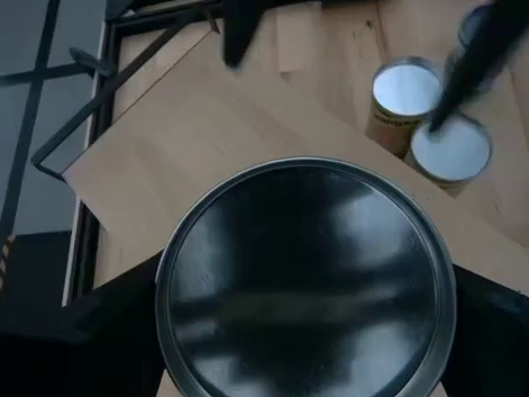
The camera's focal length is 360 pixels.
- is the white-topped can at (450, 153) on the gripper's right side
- yes
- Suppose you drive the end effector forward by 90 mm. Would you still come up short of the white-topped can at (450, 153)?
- yes
